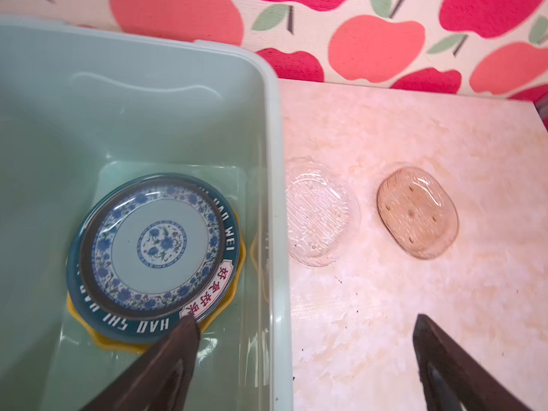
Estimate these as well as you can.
To blur out the blue-patterned plate at (153, 258) for privacy, which half of the image should I blur, left or right? Answer in JSON.
=> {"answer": "left"}
Does the blue-patterned plate at (153, 258) lie within pixel columns 0 to width / 2? Answer in JSON.
=> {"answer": "yes"}
Turning the camera which way, left or right, would fail to move the yellow scalloped plate at (106, 343) toward the centre of the frame? Answer in JSON.
=> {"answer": "right"}
